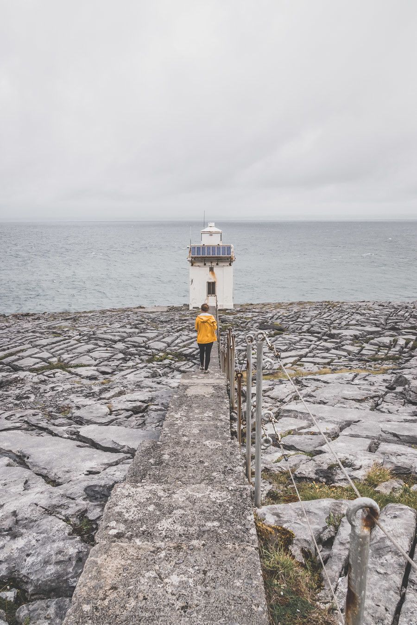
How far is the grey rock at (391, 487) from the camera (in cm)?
469.9
